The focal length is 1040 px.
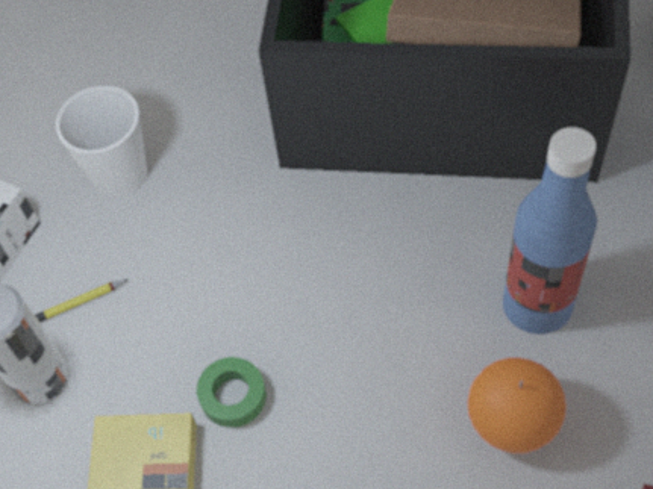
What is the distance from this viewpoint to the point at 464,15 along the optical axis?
92.7 centimetres

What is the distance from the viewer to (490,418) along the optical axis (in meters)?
0.82

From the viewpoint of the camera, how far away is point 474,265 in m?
0.96

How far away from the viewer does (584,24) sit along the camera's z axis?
1.09m

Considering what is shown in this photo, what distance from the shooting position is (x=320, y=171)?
3.362 ft

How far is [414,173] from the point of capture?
39.88 inches

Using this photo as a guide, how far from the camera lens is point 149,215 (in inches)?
39.85

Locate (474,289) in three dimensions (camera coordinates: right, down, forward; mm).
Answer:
(132, 41, 945)

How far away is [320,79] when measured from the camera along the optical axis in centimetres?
90.9
